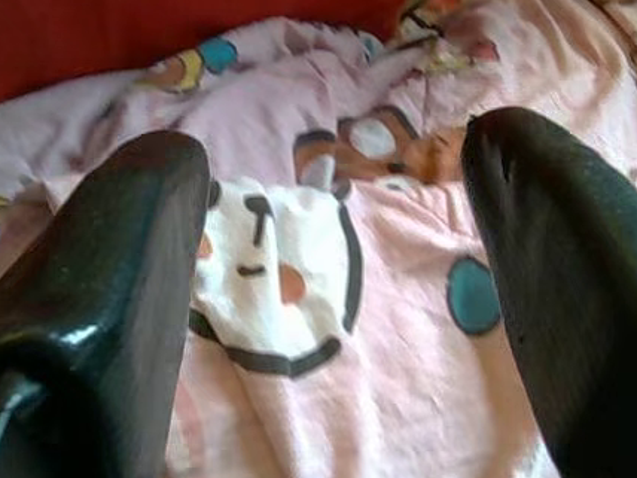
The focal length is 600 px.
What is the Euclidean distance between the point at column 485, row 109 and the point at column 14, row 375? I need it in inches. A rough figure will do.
Close to 21 in.
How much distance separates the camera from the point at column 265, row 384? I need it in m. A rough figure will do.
About 0.31 m.
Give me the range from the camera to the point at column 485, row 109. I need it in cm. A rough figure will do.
Looks like 54 cm.
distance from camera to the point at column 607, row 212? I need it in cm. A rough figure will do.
About 6 cm from the camera.
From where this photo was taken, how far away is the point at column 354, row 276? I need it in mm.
Around 367 mm.
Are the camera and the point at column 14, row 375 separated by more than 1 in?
Yes
